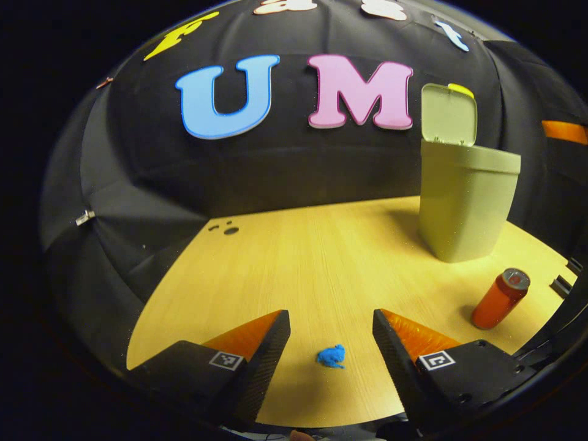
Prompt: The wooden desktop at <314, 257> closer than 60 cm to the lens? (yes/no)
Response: yes

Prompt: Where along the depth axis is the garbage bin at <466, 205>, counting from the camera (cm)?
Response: It's roughly 26.1 cm from the lens.

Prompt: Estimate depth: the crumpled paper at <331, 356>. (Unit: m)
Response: Close to 0.205 m.

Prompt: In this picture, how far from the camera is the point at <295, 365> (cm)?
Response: It's roughly 20.3 cm from the lens.

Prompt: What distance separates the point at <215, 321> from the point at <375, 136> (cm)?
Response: Somewhere around 69.5 cm.

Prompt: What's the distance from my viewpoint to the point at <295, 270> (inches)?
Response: Estimated at 16.2 in.

